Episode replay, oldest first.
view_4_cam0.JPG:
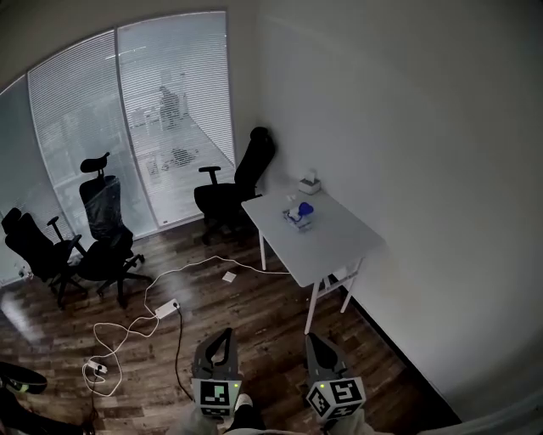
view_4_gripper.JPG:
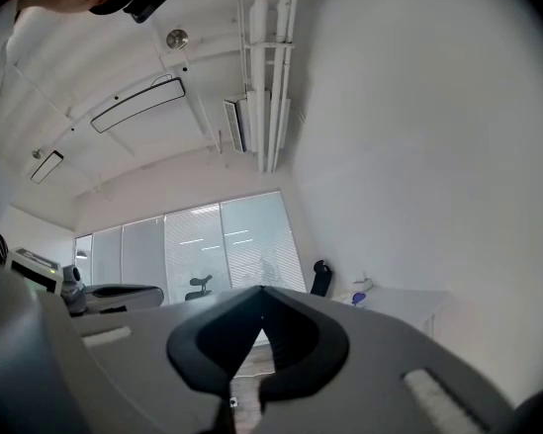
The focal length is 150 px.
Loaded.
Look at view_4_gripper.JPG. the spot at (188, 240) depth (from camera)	2.13 m
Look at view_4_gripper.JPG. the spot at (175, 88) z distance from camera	0.95 m
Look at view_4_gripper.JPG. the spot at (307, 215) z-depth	2.19 m
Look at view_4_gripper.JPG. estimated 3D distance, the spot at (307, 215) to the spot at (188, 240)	1.89 m
